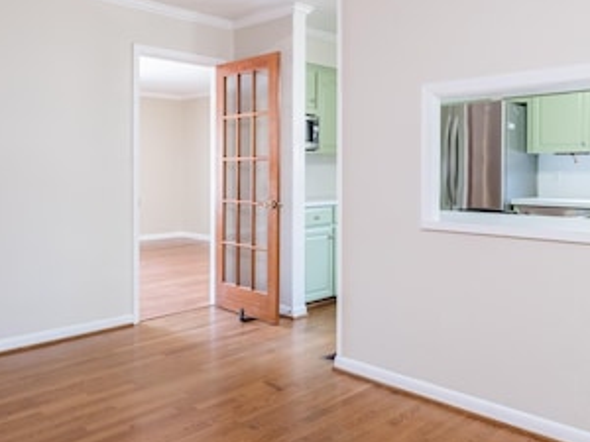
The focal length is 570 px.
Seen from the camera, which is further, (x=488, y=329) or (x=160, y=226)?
(x=160, y=226)

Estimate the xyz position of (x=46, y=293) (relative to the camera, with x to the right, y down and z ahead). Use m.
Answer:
(-1.75, 0.50, 3.95)

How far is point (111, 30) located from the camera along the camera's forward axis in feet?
13.6

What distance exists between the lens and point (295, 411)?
9.80 ft

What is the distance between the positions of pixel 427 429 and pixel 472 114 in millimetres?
2625

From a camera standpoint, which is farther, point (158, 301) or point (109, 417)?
point (158, 301)

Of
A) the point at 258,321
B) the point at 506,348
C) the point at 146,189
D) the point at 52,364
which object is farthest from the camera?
the point at 146,189

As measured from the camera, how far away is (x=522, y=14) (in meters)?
2.69

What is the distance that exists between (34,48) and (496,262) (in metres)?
3.19

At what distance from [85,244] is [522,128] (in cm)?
382

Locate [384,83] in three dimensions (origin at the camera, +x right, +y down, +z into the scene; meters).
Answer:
(0.49, -0.78, 3.22)

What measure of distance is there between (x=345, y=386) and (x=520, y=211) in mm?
2570

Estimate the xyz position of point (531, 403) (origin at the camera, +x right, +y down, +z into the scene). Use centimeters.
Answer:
(109, 84, 281)

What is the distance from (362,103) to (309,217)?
69.3 inches

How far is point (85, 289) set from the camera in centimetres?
417

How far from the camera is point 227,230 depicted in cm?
506

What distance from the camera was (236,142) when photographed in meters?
4.93

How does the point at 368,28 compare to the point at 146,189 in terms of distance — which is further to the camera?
the point at 146,189

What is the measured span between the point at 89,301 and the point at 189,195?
5.68 meters

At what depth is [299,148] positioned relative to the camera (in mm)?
4594

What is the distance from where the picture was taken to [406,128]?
3.15m

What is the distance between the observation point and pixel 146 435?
270 centimetres

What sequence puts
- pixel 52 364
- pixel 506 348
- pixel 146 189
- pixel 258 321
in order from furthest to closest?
pixel 146 189 > pixel 258 321 > pixel 52 364 > pixel 506 348
